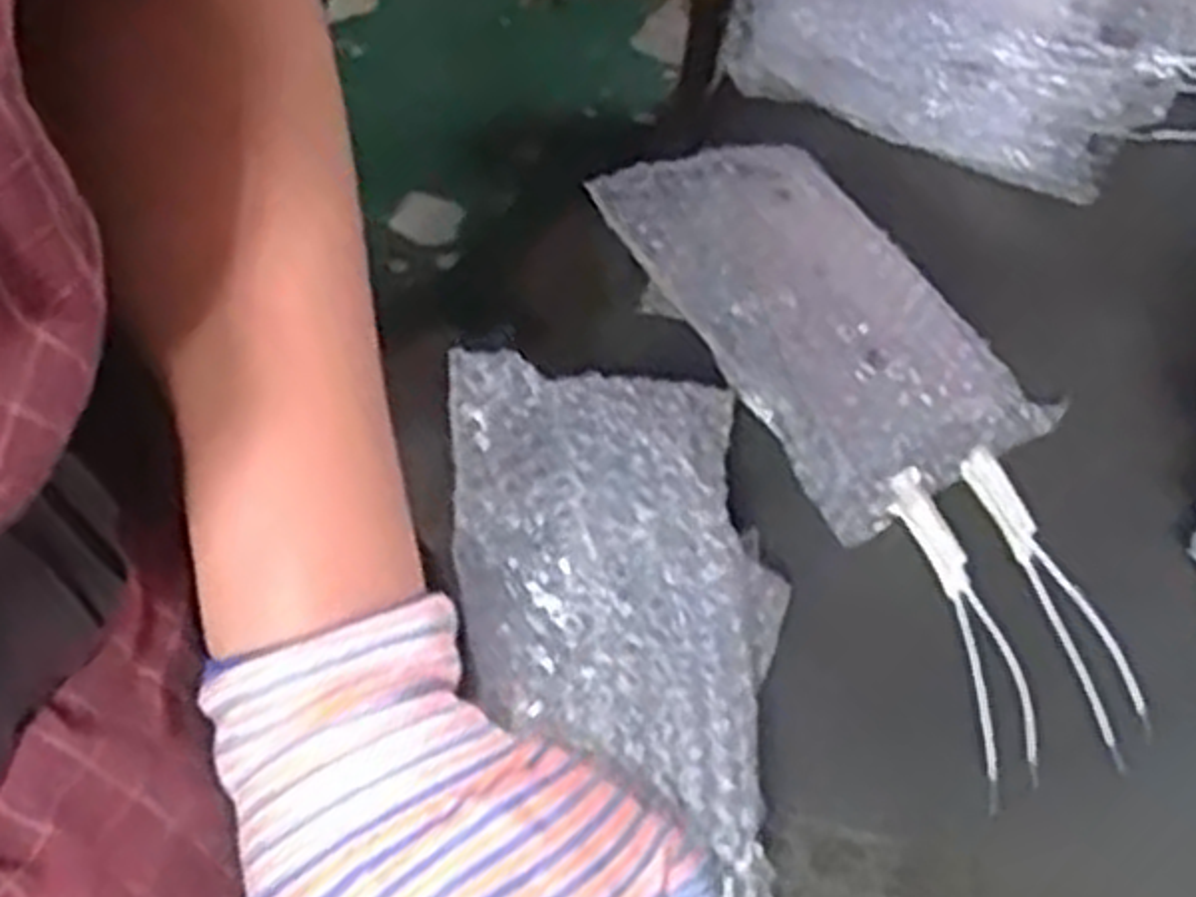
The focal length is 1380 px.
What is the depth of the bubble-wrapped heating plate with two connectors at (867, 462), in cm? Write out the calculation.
Edges: (705, 150), (1121, 766)
True size: about 25.9 cm
Size in pixels = sqrt((1121 - 705)^2 + (766 - 150)^2) = 743 px
Distance from the camera = focal length * true size / size in pixels = 1380 * 25.9 / 743 = 48.1 cm
